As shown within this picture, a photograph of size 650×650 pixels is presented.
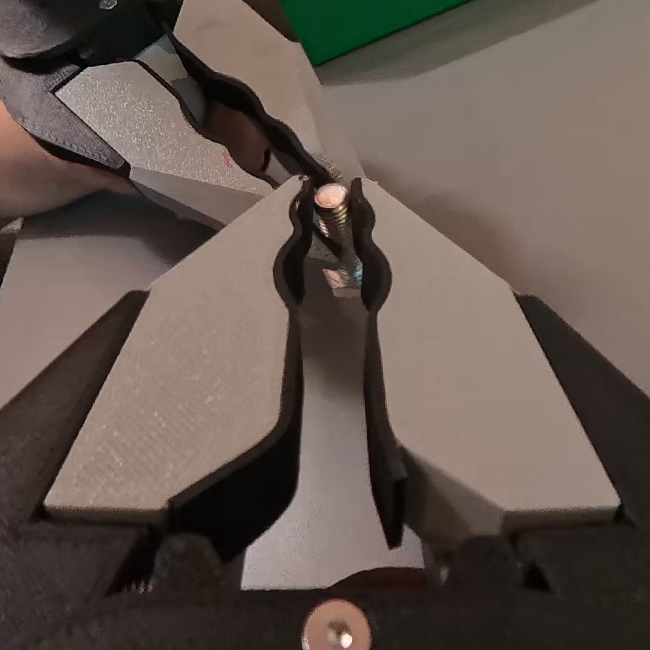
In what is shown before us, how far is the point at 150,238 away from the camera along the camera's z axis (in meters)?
0.290

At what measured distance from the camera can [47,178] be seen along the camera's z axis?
0.300 metres

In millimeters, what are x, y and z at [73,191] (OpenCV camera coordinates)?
(-139, -77, 314)

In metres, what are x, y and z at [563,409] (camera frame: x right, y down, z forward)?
(0.031, 0.010, 0.078)

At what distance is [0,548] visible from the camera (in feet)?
0.212

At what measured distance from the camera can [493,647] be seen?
2.12 inches

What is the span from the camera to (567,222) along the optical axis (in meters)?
0.218

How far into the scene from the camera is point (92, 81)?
17.0 centimetres

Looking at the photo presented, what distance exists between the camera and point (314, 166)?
0.152 meters

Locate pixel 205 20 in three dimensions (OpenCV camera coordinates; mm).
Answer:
(-38, -97, 171)

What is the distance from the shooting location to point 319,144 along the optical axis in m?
0.152

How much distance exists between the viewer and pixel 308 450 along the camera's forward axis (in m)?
0.199
